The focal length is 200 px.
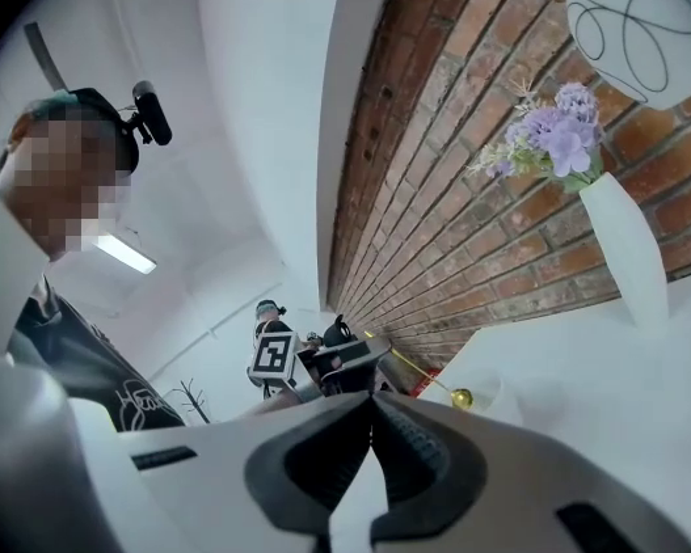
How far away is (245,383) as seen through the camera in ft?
7.82

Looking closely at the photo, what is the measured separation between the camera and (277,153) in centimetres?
77.1

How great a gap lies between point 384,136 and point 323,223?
47.8 centimetres

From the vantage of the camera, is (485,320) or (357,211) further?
(357,211)

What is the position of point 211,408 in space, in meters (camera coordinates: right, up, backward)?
(-1.941, -1.780, -2.205)

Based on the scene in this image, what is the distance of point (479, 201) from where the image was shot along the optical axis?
349mm

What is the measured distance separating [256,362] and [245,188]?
8.118ft

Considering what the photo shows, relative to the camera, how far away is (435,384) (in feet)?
1.44

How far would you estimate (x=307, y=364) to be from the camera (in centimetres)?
24.2

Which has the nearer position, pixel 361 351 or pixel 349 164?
pixel 361 351

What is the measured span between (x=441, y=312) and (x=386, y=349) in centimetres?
50.8

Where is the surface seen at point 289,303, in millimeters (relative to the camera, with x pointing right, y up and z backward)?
(-823, -382, -2840)

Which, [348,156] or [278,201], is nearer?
[348,156]

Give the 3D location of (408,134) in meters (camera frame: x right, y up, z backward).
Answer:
(0.139, 0.341, -0.405)

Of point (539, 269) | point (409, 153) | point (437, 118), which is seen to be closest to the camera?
point (539, 269)

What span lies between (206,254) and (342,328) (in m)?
2.73

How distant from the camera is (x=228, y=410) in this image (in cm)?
221.7

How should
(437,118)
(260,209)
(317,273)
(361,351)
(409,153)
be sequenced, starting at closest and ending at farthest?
(361,351)
(437,118)
(409,153)
(317,273)
(260,209)

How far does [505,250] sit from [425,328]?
0.56 meters

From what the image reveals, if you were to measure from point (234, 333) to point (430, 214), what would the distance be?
294.4cm

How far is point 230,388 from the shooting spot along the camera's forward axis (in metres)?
2.33

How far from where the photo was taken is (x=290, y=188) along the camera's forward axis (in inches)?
34.11

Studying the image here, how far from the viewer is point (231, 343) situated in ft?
8.35
